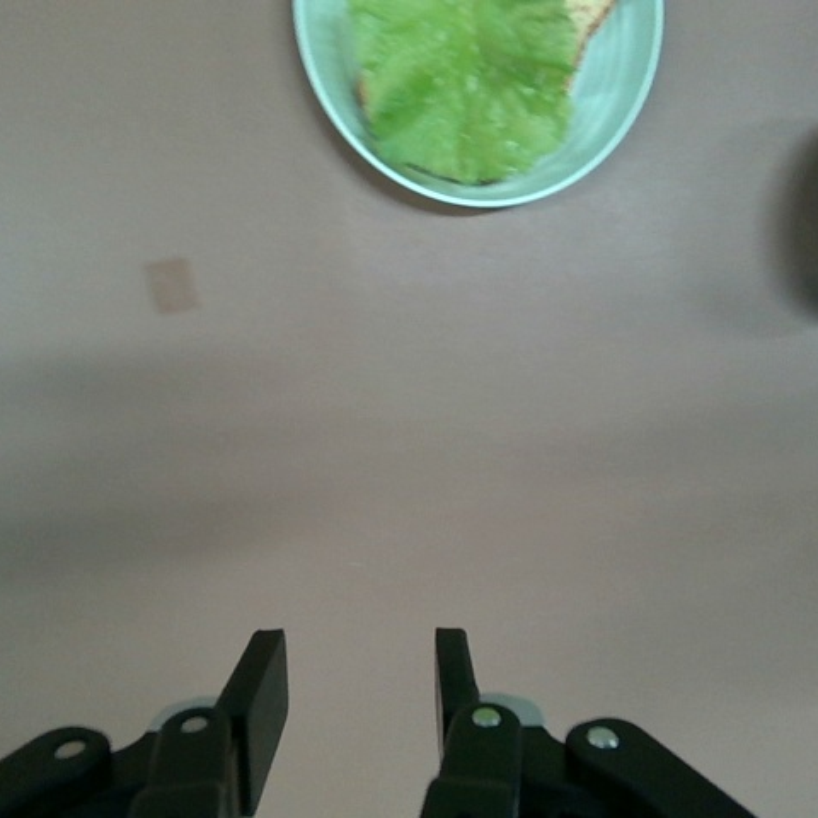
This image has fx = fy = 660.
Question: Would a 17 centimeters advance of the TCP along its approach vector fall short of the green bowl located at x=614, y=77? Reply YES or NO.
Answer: YES

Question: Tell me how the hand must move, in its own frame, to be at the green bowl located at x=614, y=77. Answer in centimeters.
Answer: Right by 13.0 centimeters, up by 23.5 centimeters and forward by 22.9 centimeters

